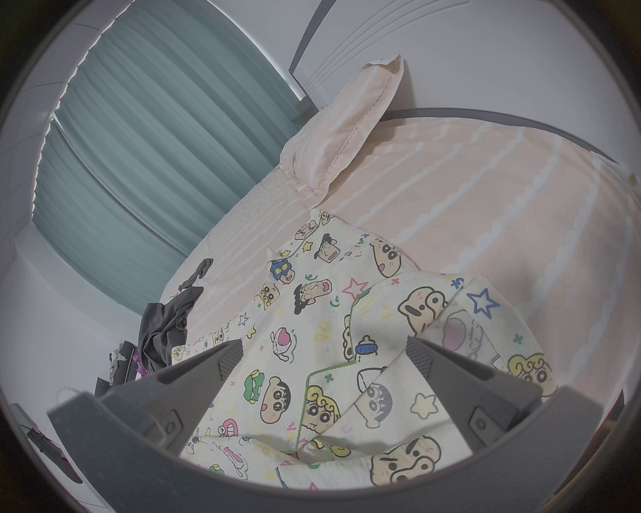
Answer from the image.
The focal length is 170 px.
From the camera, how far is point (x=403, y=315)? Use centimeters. 13.4 cm
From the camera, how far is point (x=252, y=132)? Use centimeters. 114.2 cm
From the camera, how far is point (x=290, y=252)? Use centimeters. 31.7 cm
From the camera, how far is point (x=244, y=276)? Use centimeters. 37.8 cm
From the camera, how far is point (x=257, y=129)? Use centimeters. 113.5 cm
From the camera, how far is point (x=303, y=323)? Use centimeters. 20.2 cm
